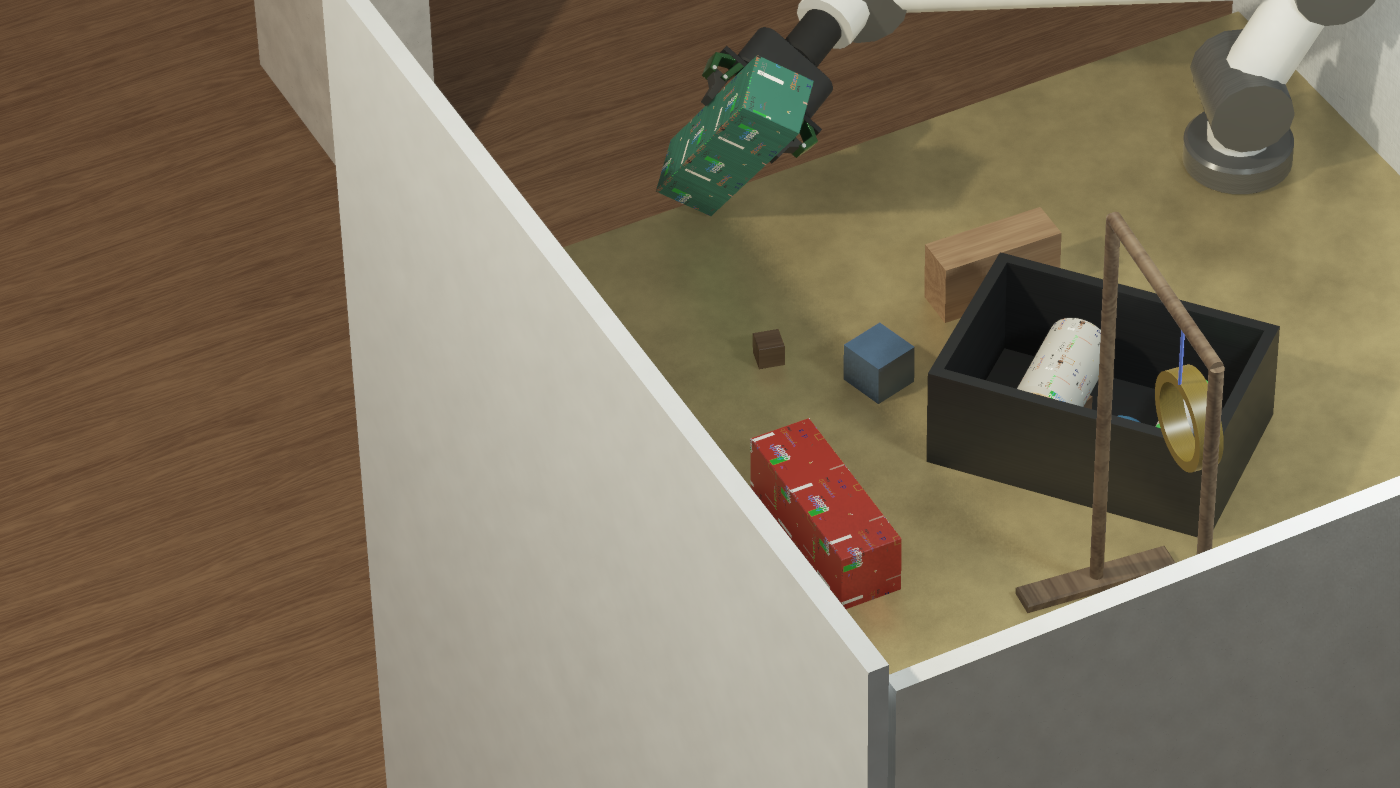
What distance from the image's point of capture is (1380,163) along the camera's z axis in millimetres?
5610

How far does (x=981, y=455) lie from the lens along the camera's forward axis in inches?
206.15

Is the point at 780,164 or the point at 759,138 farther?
the point at 780,164

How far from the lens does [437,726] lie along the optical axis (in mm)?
5664

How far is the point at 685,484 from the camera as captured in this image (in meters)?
4.674

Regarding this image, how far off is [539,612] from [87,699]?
1.306 meters

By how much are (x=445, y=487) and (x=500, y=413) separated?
268mm

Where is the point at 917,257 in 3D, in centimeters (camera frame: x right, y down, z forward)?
(22.9, -14.4, 550.8)

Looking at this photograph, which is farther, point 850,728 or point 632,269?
point 632,269

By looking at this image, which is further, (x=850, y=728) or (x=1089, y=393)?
(x=1089, y=393)

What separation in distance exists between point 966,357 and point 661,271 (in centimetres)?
39.7

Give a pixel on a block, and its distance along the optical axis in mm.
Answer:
[977, 254], 5400 mm

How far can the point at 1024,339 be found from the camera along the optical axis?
537.5cm

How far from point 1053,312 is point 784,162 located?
1.784 m

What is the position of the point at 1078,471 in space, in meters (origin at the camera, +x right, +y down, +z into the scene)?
(0.376, 0.077, 5.195)

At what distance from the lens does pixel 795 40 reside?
18.110 ft

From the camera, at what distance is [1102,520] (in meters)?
5.074

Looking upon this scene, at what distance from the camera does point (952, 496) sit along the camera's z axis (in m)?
5.236
